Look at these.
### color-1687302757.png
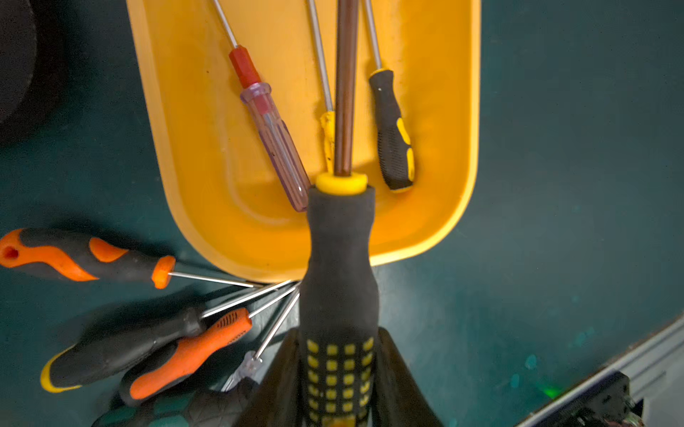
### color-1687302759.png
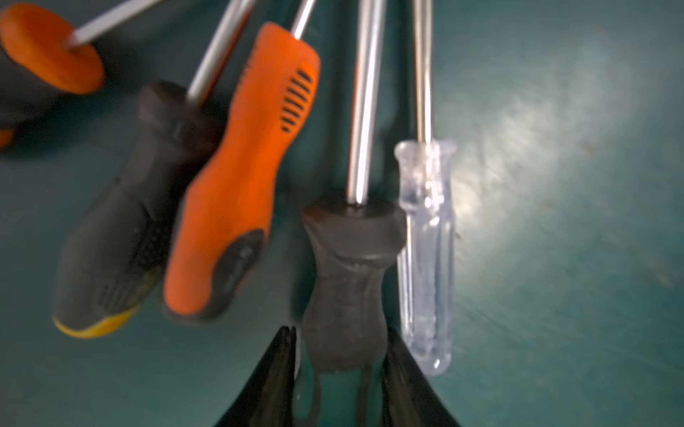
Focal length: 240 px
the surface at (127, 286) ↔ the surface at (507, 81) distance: 123 millimeters.
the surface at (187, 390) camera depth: 123 millimeters.
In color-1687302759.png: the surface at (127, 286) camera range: 73 millimeters.
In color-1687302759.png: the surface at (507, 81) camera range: 65 millimeters.
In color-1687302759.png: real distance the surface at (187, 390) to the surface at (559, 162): 182 millimeters.
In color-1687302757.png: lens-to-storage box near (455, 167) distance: 149 millimeters.
